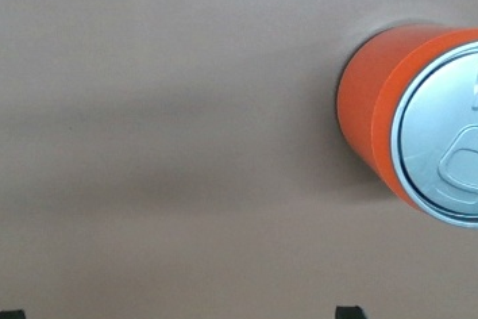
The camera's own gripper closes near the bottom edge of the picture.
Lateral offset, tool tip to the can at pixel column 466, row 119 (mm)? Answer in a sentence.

My estimate is 226 mm right.

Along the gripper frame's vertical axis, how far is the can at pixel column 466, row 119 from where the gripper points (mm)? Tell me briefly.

Should be 32 mm up.

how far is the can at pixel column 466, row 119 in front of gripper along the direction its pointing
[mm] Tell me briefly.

Estimated 283 mm.

